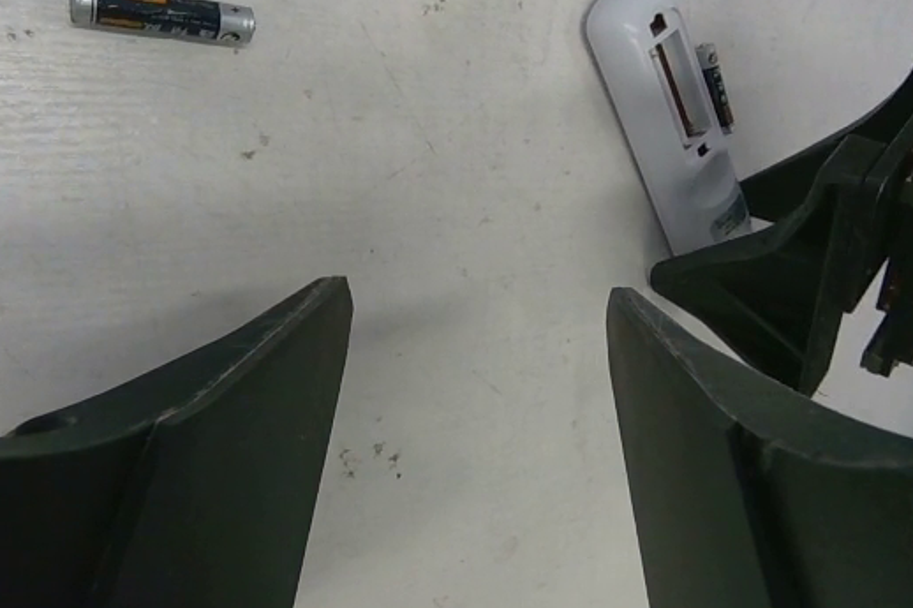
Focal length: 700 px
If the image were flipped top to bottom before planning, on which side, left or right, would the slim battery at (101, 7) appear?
Left.

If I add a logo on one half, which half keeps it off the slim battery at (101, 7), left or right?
Right.

